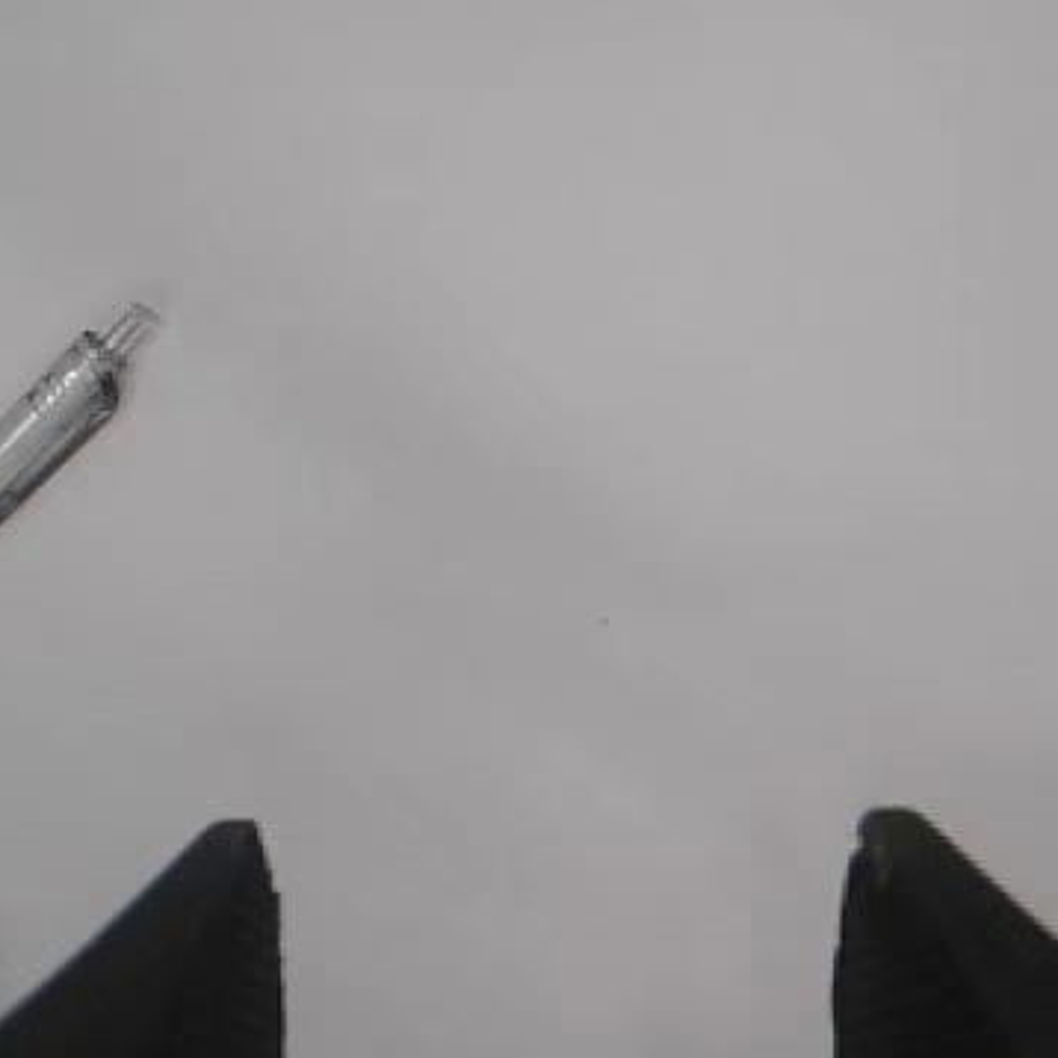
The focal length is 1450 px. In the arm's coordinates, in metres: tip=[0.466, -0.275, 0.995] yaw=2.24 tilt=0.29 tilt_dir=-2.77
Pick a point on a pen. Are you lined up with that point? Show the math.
Pen: pixel (72, 400)
Where the gripper would land: (454, 526)
Error right in the image: about -0.080 m
Error up in the image: about 0.029 m
Image right, in the arm's axes = (cos(yaw), sin(yaw)) = (cos(2.24), sin(2.24)) = (-0.620, 0.784)
Image up, in the arm's axes = (-sin(yaw), cos(yaw)) = (-0.784, -0.620)
Move = error right * image right + error up * image up = -0.080 * (-0.620, 0.784) + 0.029 * (-0.784, -0.620) = (0.027, -0.081) m
New position = tip + move = (0.466, -0.275) + (0.027, -0.081) = (0.493, -0.356) m
Distance to move = sqrt(0.027^2 + (-0.081)^2) = 0.085 m
Lined up (within 0.02 m)? 0.085 >= 0.02, so no
